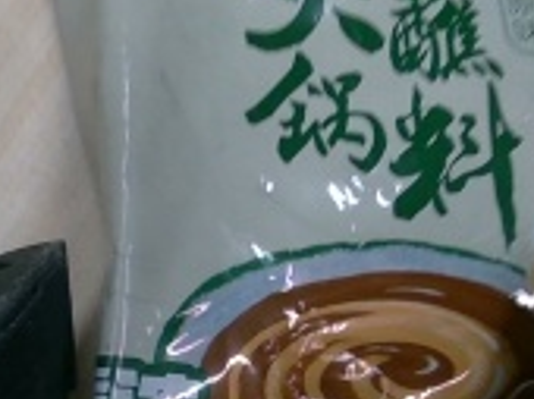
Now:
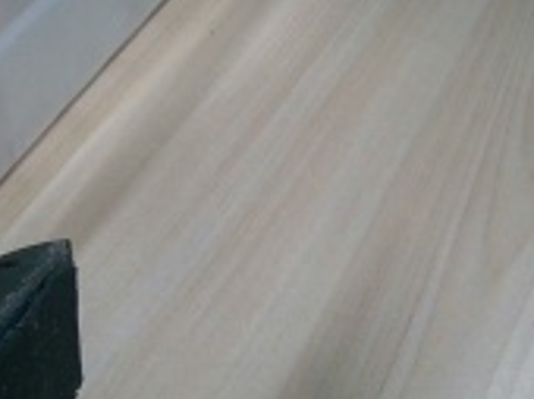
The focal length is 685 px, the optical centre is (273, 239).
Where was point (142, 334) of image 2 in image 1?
out of view
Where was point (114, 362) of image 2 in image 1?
out of view
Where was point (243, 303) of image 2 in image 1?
out of view
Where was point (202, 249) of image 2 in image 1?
out of view
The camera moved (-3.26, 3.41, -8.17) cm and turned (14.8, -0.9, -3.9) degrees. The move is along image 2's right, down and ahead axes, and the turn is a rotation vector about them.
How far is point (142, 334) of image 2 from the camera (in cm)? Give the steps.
Same point in image 1: out of view, so can't triangulate
Estimated depth ~ 16.9 cm
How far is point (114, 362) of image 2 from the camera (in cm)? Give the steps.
Same point in image 1: out of view, so can't triangulate
Estimated depth ~ 16.5 cm
